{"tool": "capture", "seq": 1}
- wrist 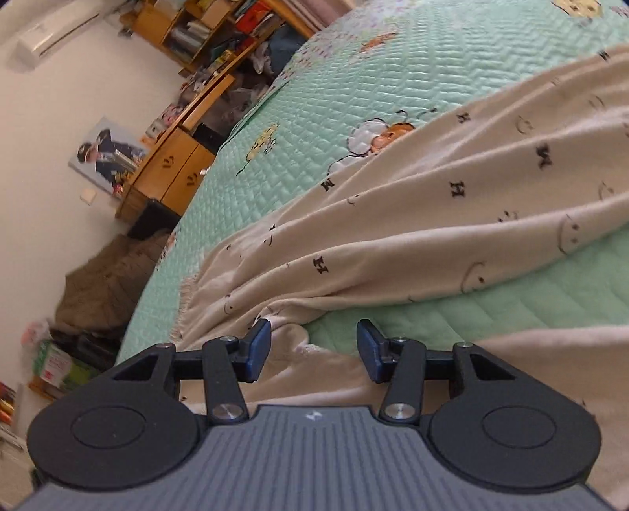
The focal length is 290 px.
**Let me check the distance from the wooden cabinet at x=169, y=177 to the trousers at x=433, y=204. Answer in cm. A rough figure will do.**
137 centimeters

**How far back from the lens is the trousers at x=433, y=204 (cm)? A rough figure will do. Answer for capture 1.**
15 centimeters

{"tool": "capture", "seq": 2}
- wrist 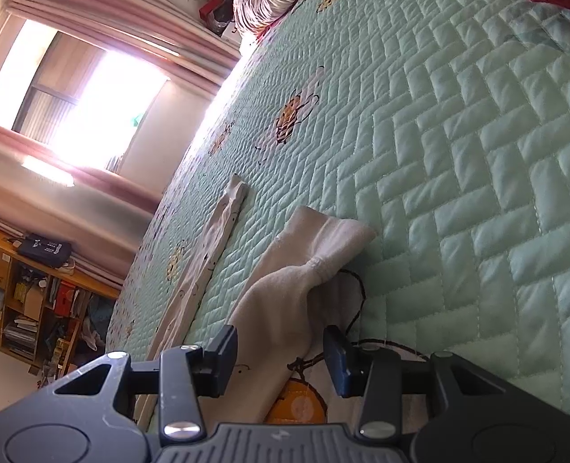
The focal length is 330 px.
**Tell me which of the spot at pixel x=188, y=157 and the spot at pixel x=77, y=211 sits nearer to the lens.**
the spot at pixel x=188, y=157

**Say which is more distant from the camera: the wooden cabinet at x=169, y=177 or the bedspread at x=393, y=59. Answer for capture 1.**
the wooden cabinet

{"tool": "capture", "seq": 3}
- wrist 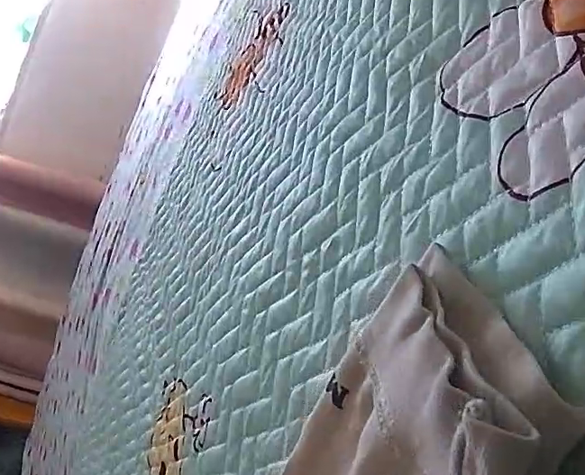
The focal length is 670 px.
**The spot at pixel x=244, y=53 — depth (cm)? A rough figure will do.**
54 centimeters

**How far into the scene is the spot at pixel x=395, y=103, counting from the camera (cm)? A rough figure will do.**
25 centimeters

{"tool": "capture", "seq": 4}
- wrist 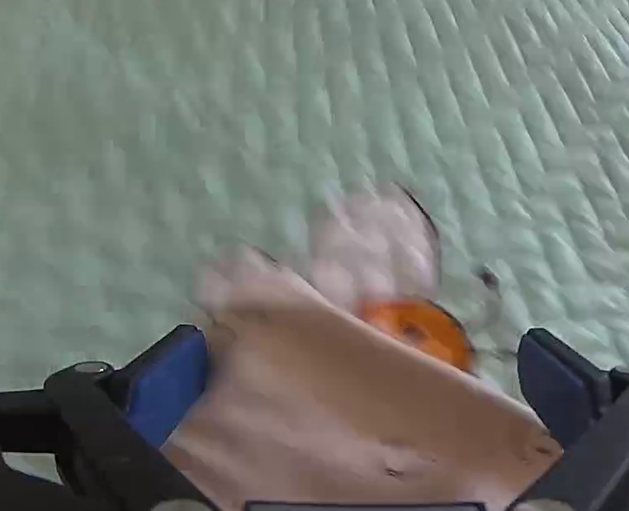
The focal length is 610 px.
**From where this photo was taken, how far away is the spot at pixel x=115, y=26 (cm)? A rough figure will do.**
31 centimeters

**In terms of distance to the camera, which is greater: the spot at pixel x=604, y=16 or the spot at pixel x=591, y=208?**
the spot at pixel x=604, y=16

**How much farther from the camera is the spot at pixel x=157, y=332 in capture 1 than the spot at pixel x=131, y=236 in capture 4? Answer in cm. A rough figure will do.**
16 centimeters

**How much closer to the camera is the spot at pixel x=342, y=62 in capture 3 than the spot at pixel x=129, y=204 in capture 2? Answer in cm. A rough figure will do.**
193 centimeters

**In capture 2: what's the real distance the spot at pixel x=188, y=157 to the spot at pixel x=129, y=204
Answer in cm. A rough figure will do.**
117 centimeters

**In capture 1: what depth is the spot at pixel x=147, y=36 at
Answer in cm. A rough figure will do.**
157 centimeters

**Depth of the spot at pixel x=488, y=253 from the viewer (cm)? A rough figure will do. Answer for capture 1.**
11 centimeters

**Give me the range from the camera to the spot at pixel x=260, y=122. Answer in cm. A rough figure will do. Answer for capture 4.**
27 centimeters

